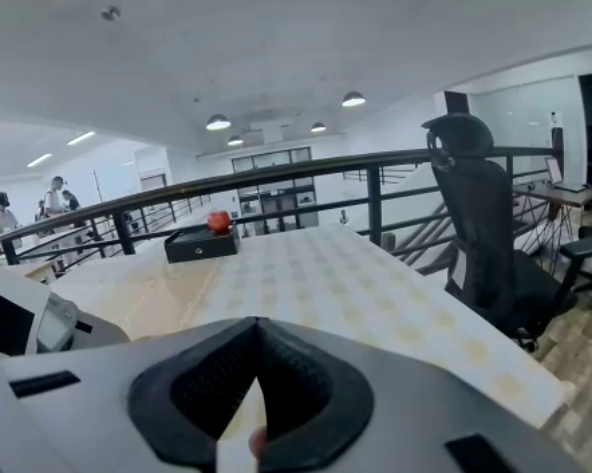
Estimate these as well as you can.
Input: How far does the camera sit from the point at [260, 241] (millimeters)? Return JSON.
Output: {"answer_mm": 744}
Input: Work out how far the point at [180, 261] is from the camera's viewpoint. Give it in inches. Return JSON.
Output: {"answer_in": 24.0}
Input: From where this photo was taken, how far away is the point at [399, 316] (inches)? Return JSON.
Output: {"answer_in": 12.7}
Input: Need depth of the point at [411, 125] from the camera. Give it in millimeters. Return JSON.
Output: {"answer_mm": 4336}
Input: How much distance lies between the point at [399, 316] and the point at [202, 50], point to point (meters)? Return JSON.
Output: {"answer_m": 4.460}
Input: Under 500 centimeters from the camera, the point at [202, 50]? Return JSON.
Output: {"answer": true}
